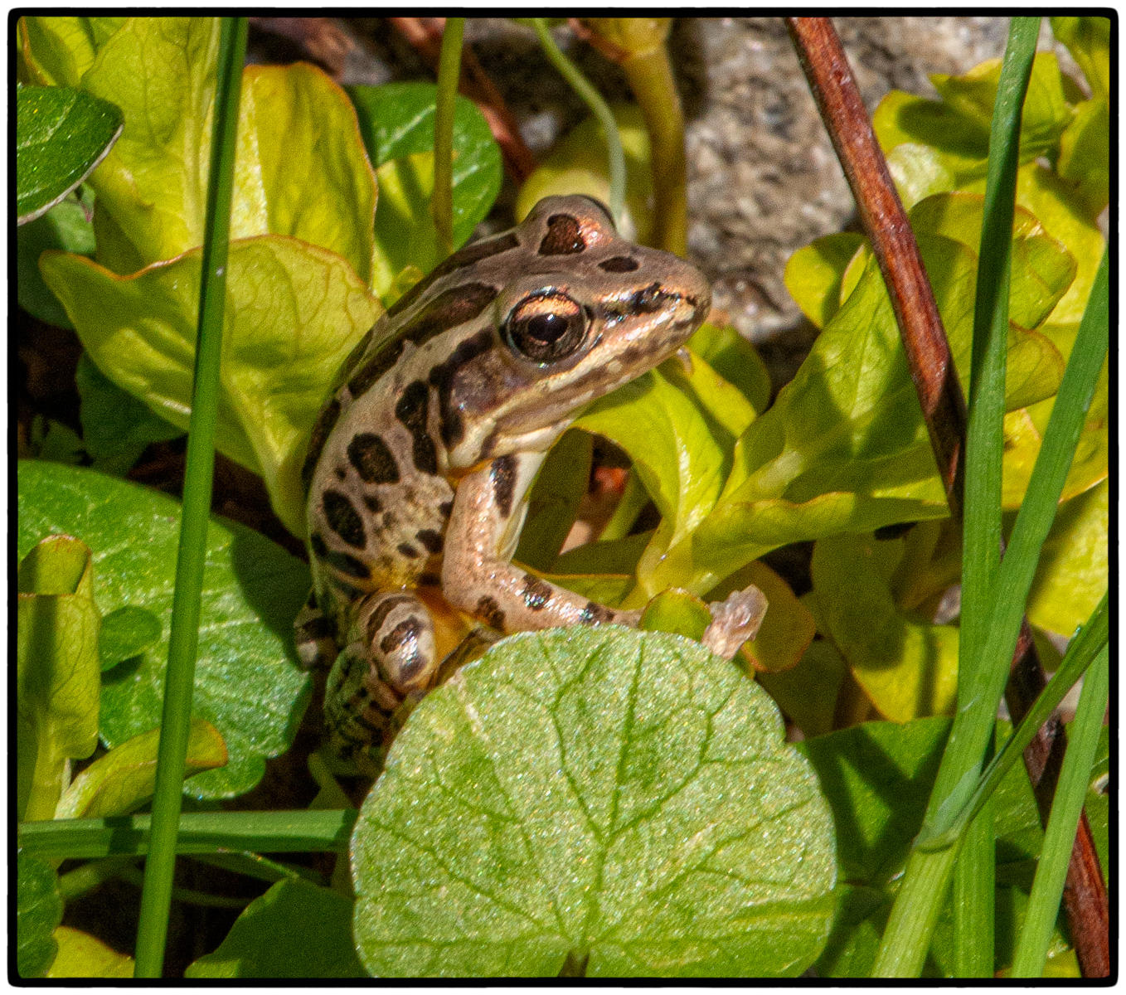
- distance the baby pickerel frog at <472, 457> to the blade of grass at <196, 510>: 4 centimetres
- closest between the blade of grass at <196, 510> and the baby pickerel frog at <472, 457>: The blade of grass
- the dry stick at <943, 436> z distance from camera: 11 centimetres
